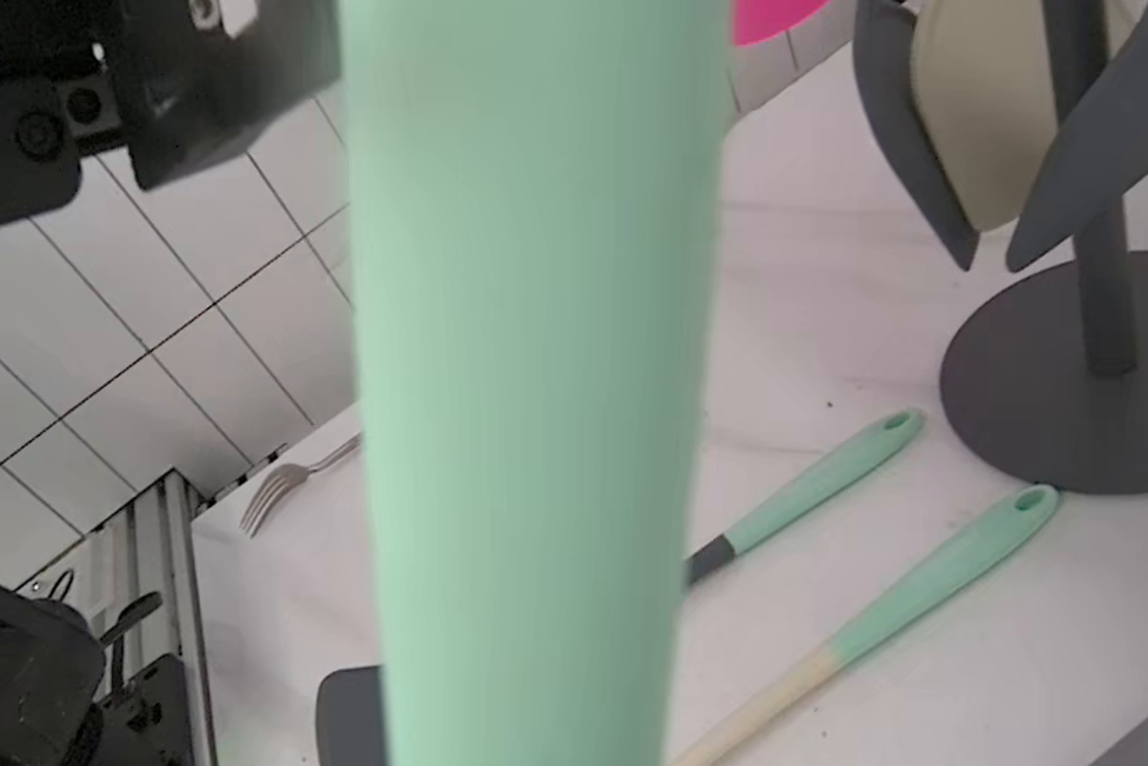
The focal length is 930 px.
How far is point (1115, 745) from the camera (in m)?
0.316
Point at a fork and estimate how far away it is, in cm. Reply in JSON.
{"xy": [286, 472], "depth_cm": 67.3}
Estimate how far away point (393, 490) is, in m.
0.053
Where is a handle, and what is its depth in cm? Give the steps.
Pixel: (1012, 518)
Edge pixels: (836, 654), (1055, 490)
Apparent size = sqrt((1055 - 836)**2 + (654 - 490)**2) = 274 px
True size ~ 11.2 cm
Distance from the camera = focal length * true size / apparent size = 930 * 11.2 / 274 = 38.0 cm
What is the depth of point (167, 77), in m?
0.148
